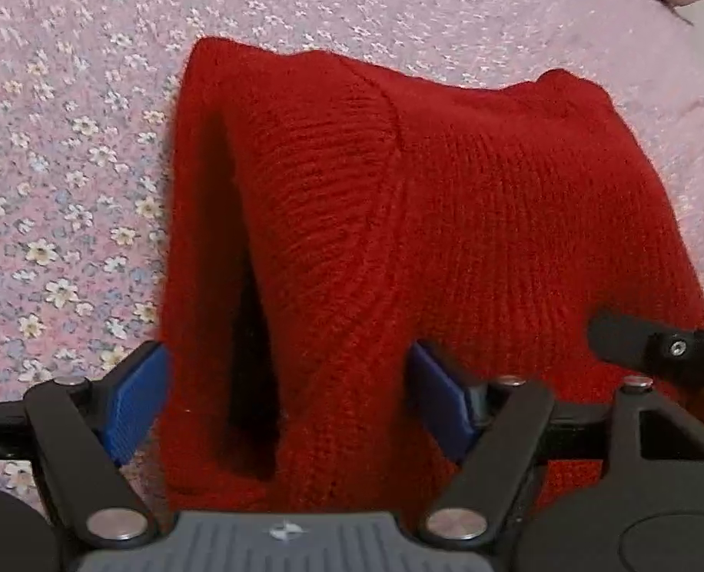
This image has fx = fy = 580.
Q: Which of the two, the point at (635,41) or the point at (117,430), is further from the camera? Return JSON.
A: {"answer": "point at (635,41)"}
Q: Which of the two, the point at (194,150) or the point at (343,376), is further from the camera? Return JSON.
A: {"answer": "point at (194,150)"}
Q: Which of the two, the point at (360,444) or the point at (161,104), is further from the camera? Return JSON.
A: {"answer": "point at (161,104)"}
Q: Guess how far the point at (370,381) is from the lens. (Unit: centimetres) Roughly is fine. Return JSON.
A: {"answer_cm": 14}
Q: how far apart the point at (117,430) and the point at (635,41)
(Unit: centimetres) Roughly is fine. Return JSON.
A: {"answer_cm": 69}
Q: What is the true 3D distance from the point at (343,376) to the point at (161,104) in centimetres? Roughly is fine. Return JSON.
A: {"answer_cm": 18}
